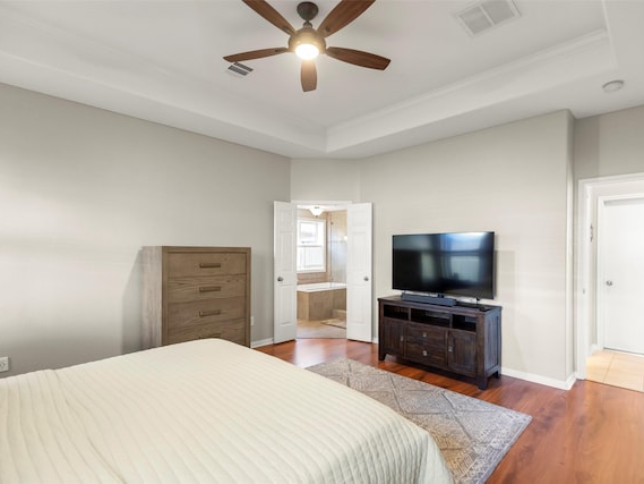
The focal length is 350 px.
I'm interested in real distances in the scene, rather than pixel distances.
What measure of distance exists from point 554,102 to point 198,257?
139 inches

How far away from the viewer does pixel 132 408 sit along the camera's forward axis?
1355mm

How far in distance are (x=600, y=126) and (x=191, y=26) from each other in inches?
147

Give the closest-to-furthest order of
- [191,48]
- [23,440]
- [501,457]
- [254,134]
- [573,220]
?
[23,440], [501,457], [191,48], [573,220], [254,134]

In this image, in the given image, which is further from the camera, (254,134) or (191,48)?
(254,134)

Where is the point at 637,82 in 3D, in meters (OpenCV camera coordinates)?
(2.49, -1.26, 2.72)

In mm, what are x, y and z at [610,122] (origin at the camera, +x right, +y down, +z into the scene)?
(2742, -1128, 3286)

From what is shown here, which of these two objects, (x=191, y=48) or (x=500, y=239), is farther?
(x=500, y=239)

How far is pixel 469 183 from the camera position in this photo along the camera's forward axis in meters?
3.90

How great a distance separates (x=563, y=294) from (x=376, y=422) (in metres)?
2.83

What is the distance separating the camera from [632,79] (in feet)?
8.83

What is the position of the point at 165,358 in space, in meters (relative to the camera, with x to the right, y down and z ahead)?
(-0.87, 0.65, 1.98)

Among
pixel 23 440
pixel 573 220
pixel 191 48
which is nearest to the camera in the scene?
pixel 23 440

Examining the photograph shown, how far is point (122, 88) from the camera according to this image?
9.78ft

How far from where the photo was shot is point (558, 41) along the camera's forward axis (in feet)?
8.68

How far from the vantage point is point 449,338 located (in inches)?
137

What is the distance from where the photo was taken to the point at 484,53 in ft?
9.28

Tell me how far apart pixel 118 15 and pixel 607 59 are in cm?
351

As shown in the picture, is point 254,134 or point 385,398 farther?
point 254,134

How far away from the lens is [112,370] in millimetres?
1796

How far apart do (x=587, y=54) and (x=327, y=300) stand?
4965 mm

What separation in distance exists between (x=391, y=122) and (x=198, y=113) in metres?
2.04

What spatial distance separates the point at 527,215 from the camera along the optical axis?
11.3 ft
